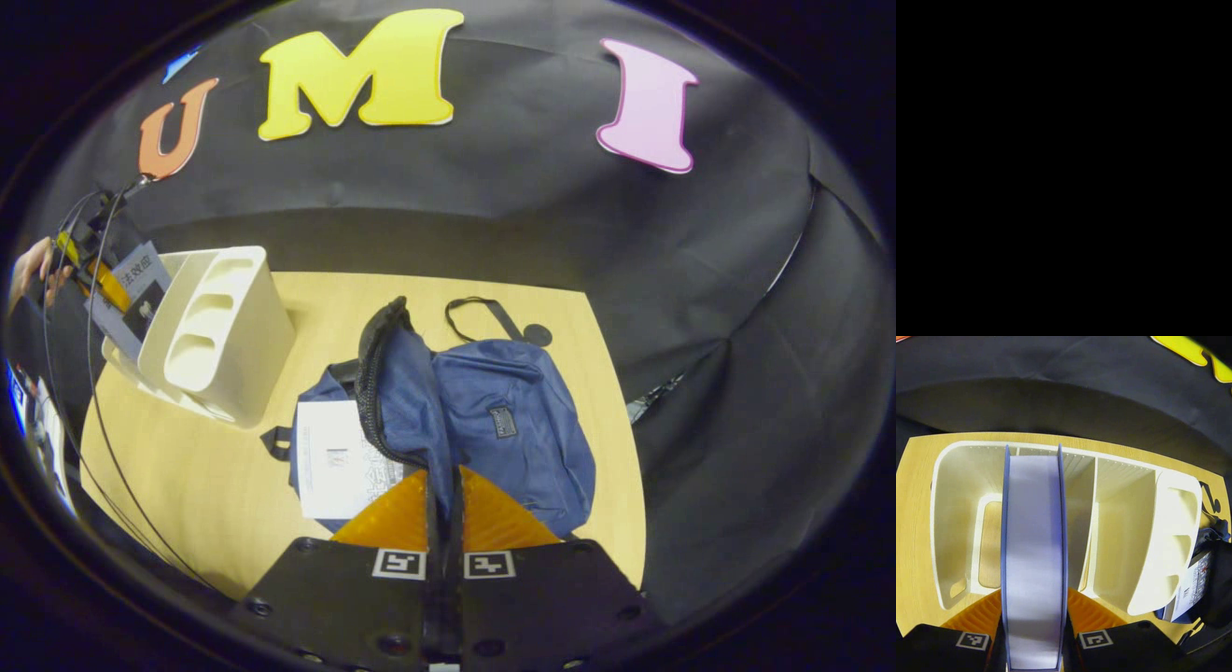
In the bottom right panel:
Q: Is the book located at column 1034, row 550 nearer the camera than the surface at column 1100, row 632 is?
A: No.
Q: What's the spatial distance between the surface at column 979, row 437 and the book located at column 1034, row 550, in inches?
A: That's roughly 13.6 inches.
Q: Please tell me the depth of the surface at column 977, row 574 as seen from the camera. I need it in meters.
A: Approximately 0.265 meters.
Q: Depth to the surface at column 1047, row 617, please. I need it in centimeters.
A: Maybe 8.7 centimeters.
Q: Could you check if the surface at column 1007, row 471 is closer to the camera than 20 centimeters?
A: Yes.
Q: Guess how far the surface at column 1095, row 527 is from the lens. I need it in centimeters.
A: The surface at column 1095, row 527 sits about 34.0 centimeters away.
